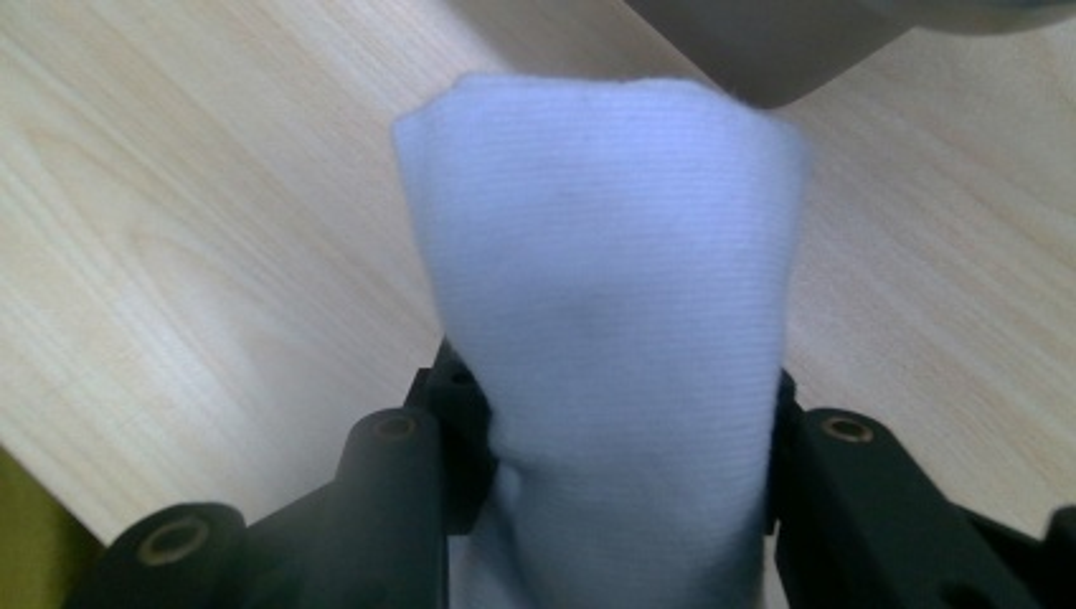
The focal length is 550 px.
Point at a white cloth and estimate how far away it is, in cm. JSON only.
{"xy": [602, 194], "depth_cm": 6.3}
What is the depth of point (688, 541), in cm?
7.0
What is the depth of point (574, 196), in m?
0.064
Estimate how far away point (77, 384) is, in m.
0.151
